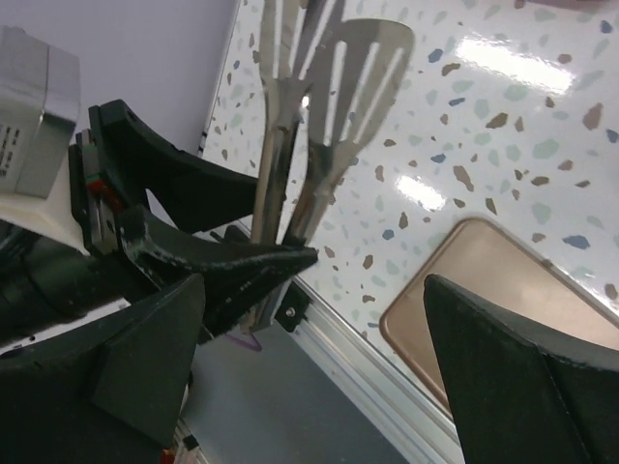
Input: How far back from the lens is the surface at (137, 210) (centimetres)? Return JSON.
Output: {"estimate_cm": 15.3}
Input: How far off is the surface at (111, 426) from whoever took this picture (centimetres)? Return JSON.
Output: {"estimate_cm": 8.3}
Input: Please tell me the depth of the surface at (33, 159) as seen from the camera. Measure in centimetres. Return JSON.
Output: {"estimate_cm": 11.9}
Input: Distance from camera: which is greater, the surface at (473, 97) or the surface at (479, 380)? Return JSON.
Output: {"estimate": "surface at (473, 97)"}
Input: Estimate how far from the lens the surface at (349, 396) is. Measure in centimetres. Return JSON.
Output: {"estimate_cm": 51.4}
